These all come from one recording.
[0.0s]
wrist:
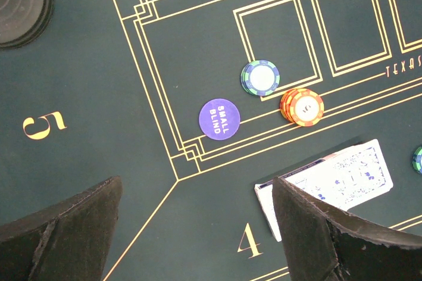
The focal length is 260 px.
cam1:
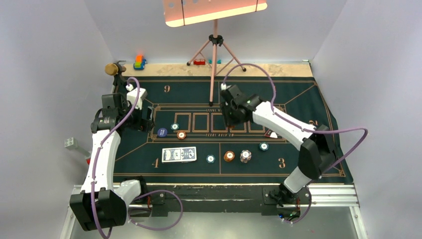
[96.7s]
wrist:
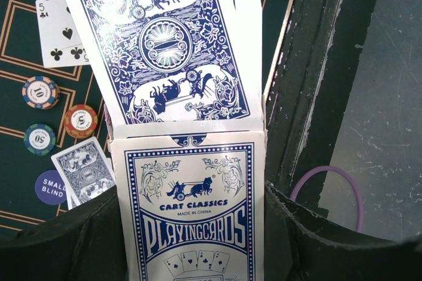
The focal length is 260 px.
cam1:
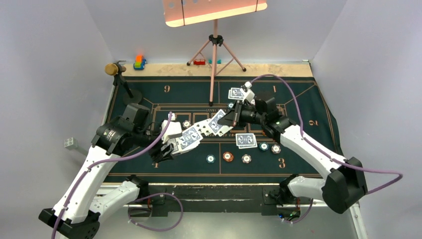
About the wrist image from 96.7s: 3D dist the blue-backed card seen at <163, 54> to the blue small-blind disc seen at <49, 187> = 31.9 cm
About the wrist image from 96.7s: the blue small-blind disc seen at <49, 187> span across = 4.0 cm
